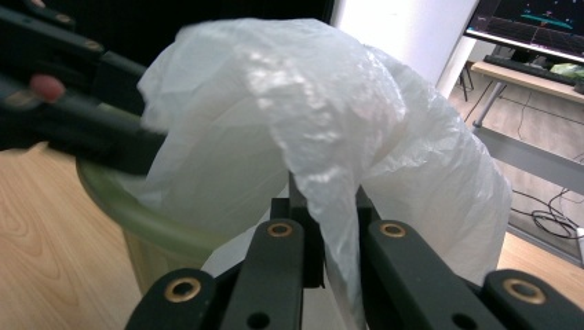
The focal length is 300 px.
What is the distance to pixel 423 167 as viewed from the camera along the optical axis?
0.126 m

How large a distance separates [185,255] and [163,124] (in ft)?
0.198

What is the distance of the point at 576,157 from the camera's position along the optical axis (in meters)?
2.528

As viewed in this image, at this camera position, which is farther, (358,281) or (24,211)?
(24,211)

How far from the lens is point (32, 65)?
0.457 feet

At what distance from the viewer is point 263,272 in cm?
5.7

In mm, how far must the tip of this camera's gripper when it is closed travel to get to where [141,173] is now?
84

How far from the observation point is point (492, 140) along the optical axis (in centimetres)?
165.0

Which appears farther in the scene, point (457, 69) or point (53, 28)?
point (457, 69)

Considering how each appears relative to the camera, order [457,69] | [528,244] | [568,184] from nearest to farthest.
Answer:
1. [528,244]
2. [568,184]
3. [457,69]

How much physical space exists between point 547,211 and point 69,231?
229.9 centimetres

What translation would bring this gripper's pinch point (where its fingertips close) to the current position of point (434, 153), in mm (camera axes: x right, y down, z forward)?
(53, -11, 17)

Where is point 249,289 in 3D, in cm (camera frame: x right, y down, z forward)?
(-0.7, 2.2, 5.2)

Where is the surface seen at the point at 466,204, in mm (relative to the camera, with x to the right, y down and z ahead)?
(80, 18, 137)

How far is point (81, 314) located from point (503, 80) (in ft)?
5.189

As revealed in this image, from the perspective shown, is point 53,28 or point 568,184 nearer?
point 53,28

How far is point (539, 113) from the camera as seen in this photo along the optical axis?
11.676 ft

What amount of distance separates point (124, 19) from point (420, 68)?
141.8cm

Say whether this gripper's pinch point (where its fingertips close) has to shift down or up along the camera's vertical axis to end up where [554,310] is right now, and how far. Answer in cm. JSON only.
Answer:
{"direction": "down", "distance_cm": 1.7}

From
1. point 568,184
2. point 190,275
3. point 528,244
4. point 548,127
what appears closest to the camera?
point 190,275

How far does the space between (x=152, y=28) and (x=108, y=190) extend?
124.6cm

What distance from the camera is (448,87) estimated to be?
1972 mm

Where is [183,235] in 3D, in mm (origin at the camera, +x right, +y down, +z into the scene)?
(-45, 30, 124)

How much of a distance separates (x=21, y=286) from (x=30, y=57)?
0.254m

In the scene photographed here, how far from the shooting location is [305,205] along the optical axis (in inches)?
3.12

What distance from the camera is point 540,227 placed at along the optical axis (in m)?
1.624

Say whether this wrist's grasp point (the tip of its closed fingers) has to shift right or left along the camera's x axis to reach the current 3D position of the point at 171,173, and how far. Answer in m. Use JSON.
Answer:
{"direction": "left", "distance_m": 0.065}
